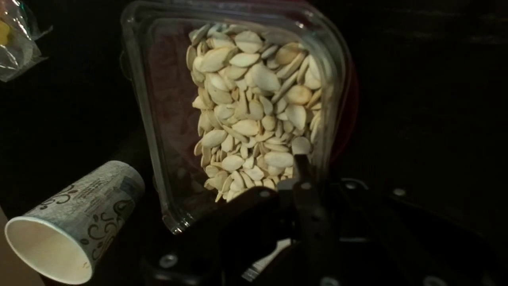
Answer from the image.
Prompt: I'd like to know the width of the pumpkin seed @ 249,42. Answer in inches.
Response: 0.6

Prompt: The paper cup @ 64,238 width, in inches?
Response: 3.0

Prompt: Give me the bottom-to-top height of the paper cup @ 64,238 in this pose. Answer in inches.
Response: 4.4

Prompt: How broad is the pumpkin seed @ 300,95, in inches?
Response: 0.5

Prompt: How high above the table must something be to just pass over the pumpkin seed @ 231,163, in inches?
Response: 3.5

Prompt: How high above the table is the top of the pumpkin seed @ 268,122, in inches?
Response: 3.5

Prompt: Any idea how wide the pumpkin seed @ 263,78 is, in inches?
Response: 0.5

